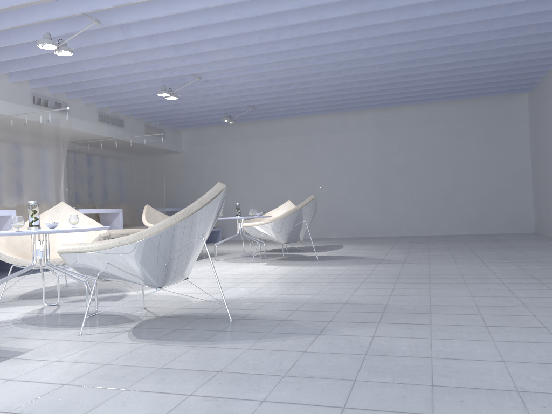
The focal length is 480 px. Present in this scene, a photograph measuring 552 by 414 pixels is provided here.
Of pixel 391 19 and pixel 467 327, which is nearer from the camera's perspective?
pixel 467 327

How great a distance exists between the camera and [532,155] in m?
8.45

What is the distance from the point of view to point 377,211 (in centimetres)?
945

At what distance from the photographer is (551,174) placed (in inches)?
285

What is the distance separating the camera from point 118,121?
851 cm

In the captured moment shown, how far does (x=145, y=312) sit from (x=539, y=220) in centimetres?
748

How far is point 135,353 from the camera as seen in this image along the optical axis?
2.05 m

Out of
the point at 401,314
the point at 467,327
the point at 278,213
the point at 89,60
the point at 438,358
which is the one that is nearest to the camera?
the point at 438,358

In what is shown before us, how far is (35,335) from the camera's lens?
2468 mm

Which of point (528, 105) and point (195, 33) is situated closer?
point (195, 33)

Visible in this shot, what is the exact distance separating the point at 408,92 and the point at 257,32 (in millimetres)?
3801

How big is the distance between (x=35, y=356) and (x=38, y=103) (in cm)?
564

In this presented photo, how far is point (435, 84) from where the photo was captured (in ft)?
25.2

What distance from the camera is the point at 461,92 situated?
8228mm

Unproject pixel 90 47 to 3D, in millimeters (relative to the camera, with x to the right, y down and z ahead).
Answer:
(-2138, -1839, 5520)

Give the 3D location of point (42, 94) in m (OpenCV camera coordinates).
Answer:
(-3.35, -1.62, 6.86)

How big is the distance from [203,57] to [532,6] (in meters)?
3.61

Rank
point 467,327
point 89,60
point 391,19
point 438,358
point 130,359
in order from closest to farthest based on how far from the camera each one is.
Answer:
point 438,358
point 130,359
point 467,327
point 391,19
point 89,60

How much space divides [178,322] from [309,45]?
387 centimetres

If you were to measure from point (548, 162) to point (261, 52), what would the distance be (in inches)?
191

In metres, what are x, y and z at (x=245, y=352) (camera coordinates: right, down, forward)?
(-0.13, 0.61, 2.01)

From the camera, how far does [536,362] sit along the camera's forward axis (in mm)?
1721

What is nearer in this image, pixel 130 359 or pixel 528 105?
pixel 130 359
